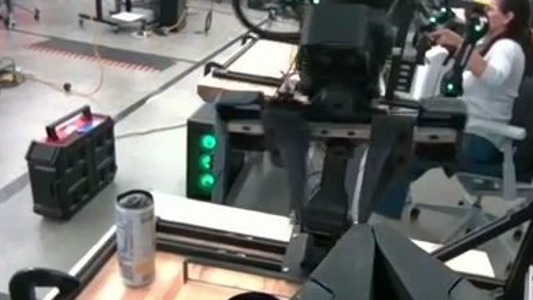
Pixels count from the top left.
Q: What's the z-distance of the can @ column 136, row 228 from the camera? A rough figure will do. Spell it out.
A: Sixty-seven centimetres.
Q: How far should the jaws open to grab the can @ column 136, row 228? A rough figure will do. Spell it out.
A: Six centimetres.
